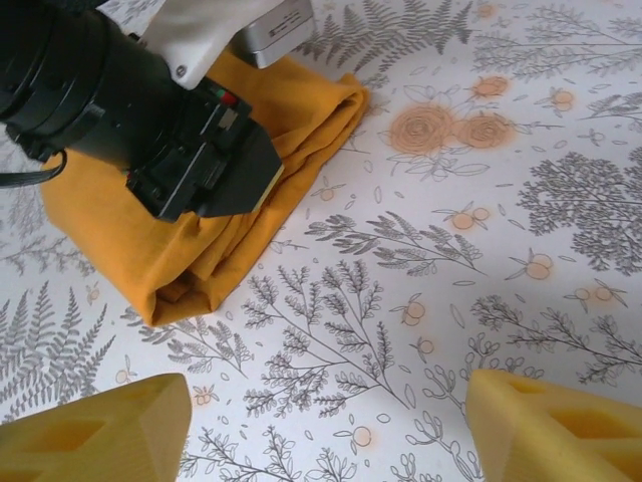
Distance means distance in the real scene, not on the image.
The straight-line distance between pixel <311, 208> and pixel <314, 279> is 2.0 inches.
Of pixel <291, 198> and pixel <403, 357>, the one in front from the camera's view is pixel <403, 357>.
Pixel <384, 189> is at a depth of 10.0 inches.
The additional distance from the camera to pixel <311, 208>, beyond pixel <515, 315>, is 2.7 inches.
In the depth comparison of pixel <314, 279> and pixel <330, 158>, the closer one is pixel <314, 279>.
